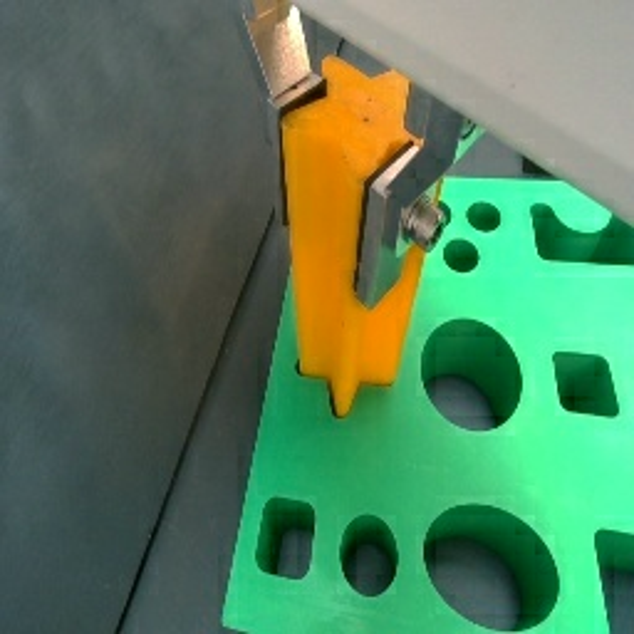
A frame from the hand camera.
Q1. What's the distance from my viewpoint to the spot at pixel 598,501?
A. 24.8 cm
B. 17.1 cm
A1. B

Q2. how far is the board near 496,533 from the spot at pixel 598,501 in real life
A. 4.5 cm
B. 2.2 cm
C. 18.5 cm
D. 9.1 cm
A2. A

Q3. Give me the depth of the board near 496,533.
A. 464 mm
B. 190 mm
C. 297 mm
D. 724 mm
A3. B

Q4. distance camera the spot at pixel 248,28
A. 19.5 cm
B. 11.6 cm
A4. B

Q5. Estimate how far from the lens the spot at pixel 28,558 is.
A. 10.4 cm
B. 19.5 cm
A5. B

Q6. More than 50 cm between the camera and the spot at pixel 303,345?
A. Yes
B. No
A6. B

